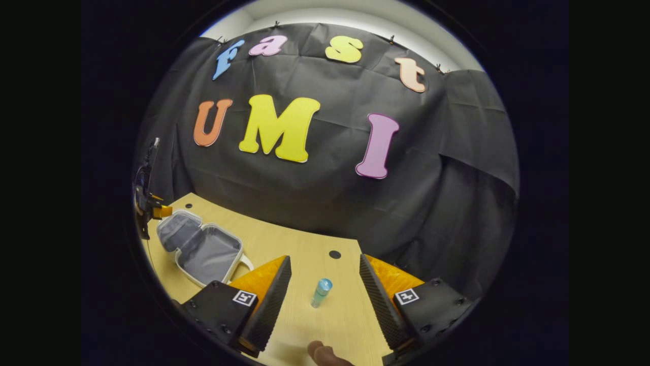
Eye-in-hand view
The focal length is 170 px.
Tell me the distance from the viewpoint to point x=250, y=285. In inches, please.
~3.4 in
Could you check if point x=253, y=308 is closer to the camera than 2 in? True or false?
false
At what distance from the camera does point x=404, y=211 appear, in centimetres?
~79.3 cm
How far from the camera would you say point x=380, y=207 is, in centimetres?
~79.1 cm
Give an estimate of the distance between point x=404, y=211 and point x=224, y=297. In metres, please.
~0.880 m
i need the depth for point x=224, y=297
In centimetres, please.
~6.1 cm
